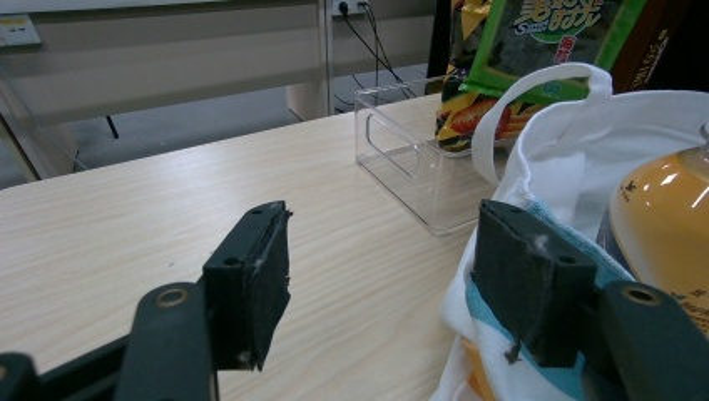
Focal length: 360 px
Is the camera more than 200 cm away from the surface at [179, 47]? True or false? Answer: false
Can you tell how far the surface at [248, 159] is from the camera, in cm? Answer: It's roughly 41.7 cm from the lens.
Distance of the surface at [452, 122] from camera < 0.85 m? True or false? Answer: true
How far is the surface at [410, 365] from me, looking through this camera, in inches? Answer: Roughly 8.5 in from the viewpoint.
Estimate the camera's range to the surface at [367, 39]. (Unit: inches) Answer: The depth is 63.4 in.
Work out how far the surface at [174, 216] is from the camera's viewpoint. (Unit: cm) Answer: About 33.0 cm from the camera.
